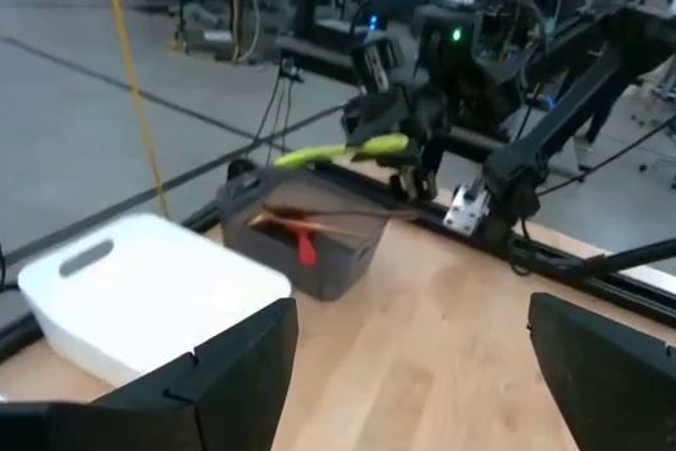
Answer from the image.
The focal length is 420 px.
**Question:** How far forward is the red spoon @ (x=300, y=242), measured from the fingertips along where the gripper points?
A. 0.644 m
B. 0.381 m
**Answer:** B.

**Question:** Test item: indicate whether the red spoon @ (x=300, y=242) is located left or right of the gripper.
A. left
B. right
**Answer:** A.

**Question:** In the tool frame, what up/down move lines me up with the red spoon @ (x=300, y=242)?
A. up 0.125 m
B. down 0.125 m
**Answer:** B.

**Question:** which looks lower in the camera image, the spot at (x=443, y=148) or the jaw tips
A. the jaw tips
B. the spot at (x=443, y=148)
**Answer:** A.

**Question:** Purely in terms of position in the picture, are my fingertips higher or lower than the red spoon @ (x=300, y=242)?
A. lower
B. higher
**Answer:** A.

